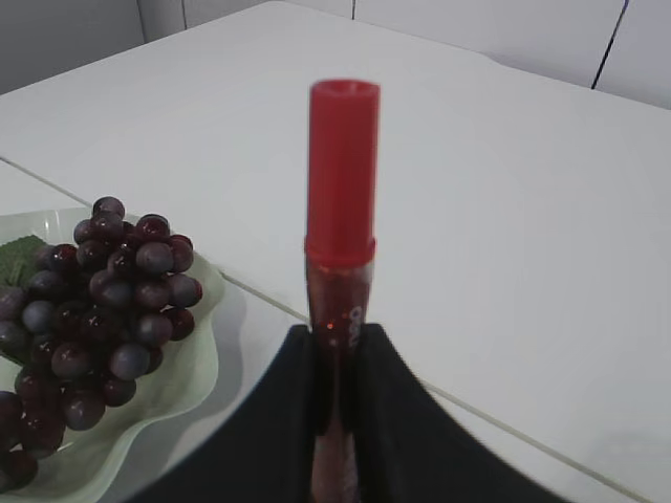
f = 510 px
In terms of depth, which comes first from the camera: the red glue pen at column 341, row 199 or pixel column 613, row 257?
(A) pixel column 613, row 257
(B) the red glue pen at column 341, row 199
B
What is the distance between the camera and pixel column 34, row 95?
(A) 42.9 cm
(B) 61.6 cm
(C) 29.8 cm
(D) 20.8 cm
B
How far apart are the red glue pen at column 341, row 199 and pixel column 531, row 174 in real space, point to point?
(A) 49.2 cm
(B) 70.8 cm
A
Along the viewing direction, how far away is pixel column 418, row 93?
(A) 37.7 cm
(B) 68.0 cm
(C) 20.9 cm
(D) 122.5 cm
B
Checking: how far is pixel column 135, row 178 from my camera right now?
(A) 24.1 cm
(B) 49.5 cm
B
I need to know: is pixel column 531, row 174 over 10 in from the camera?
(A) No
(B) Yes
B
